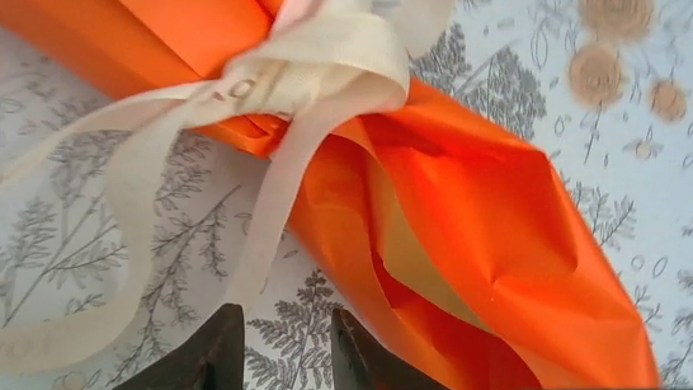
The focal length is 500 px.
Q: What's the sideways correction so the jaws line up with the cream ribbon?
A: right by 1.4 centimetres
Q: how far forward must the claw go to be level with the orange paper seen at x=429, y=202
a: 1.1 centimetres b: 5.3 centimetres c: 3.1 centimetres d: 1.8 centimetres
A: b: 5.3 centimetres
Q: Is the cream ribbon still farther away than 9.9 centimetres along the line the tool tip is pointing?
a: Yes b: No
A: b: No
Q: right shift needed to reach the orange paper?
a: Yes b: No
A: a: Yes
